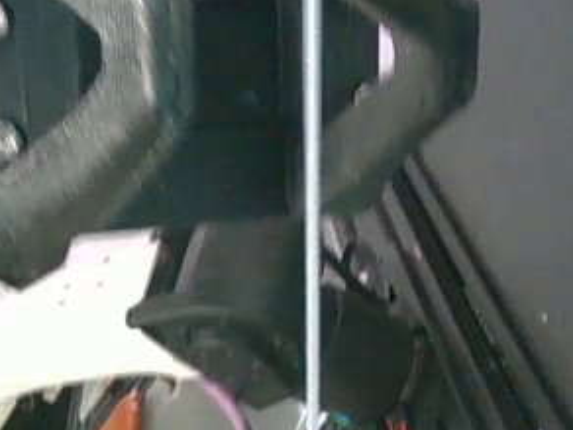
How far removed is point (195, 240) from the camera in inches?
13.75

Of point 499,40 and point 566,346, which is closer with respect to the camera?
point 566,346

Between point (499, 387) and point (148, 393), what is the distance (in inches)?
19.57

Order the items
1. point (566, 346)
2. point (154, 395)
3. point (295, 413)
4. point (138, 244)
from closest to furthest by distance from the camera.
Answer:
point (566, 346)
point (138, 244)
point (295, 413)
point (154, 395)

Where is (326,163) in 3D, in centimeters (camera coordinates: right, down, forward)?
(0.7, -0.9, 14.5)

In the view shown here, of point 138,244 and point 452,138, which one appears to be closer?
point 138,244

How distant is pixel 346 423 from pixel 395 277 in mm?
97

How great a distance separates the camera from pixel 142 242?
0.378m

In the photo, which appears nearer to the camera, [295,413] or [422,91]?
[422,91]

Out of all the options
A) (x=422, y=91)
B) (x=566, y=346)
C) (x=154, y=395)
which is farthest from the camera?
(x=154, y=395)

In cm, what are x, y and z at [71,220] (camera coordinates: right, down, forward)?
(-3.7, 0.1, 13.5)

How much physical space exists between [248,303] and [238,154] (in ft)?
0.519

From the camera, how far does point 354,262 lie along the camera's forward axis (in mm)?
483

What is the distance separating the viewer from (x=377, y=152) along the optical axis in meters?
0.126

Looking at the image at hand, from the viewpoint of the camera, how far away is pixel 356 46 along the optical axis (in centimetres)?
16.6

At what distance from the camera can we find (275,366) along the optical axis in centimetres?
32.9

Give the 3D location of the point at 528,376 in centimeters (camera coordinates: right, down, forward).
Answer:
(10.9, 7.2, 34.0)

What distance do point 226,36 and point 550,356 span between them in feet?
0.773

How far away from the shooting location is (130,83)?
0.321ft

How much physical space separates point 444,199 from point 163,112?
0.397 m

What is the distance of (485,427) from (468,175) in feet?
0.579

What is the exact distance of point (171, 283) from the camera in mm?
343

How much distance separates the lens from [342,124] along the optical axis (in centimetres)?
13.8
